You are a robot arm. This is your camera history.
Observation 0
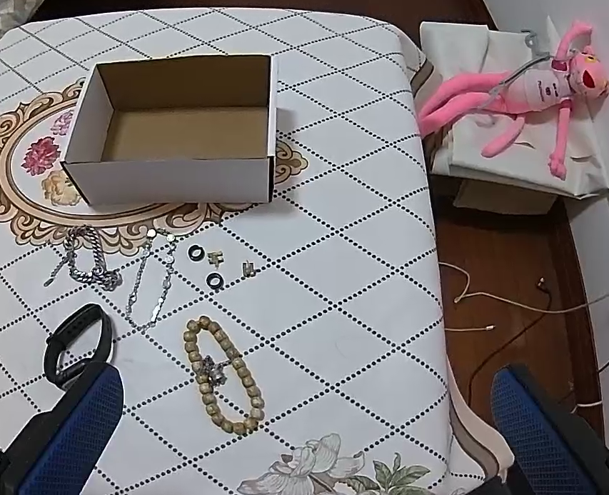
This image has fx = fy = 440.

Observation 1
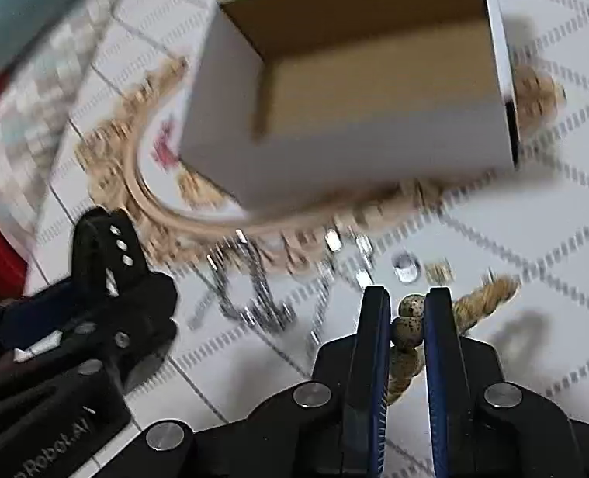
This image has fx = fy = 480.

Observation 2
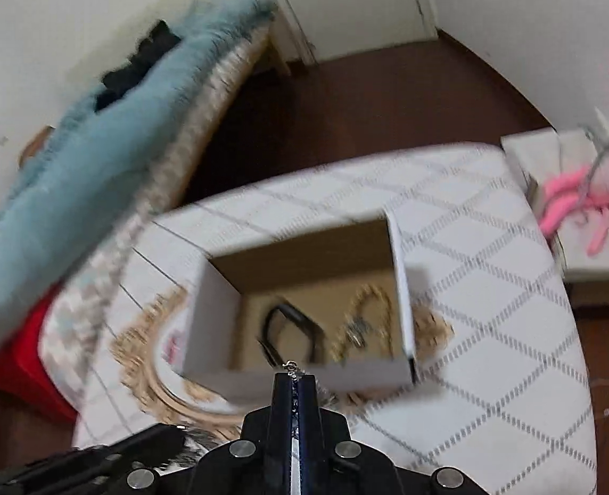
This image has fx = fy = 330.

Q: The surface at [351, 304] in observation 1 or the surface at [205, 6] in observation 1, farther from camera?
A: The surface at [205, 6] in observation 1
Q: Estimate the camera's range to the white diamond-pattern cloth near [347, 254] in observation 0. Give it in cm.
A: 37.8 cm
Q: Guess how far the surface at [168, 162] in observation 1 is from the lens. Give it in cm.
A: 35.7 cm
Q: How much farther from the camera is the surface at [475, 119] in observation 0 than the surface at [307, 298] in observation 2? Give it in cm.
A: 46.9 cm
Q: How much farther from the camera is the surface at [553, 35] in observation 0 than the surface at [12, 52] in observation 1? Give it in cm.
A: 28.9 cm
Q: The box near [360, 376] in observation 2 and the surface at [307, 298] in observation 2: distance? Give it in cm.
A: 11.8 cm
